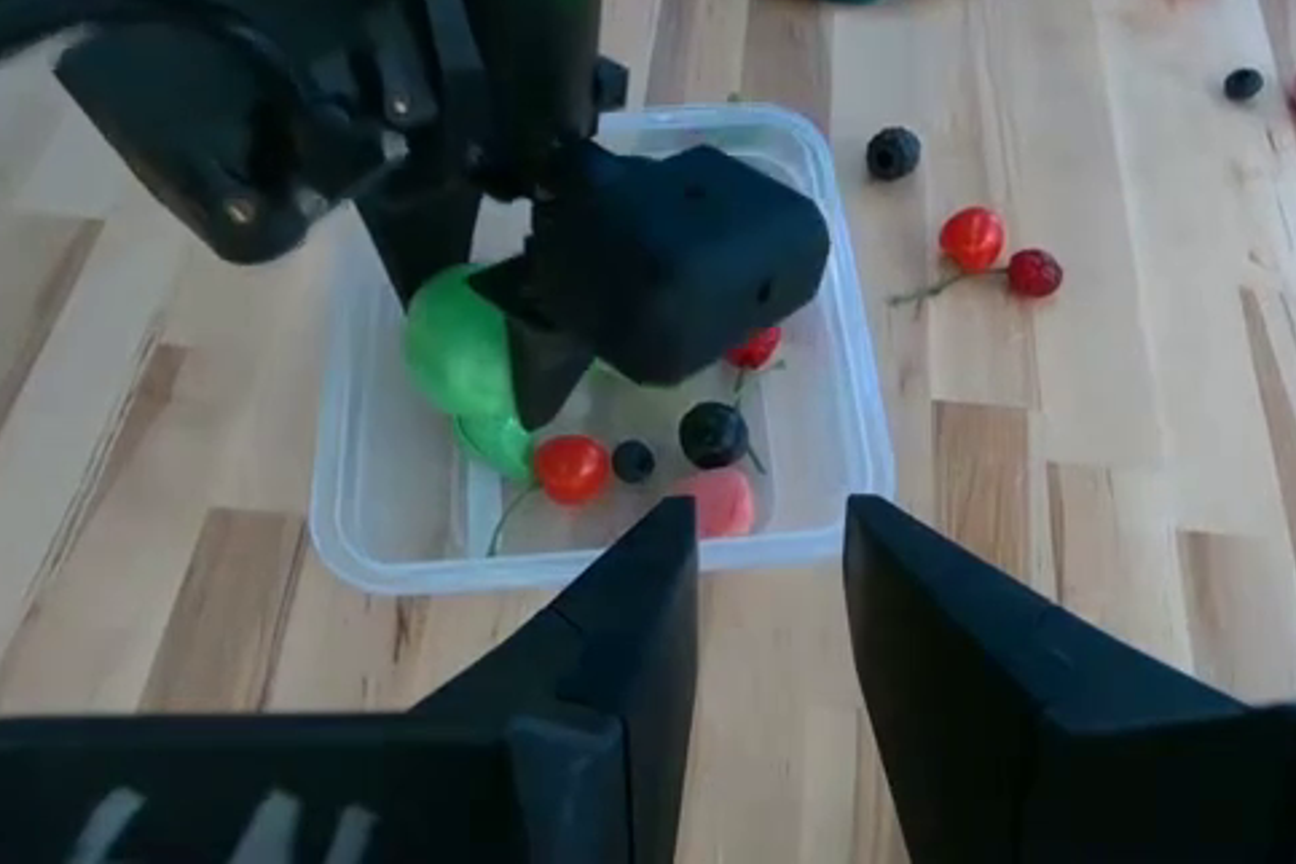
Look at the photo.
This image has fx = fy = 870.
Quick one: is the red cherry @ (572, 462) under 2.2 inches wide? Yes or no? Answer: yes
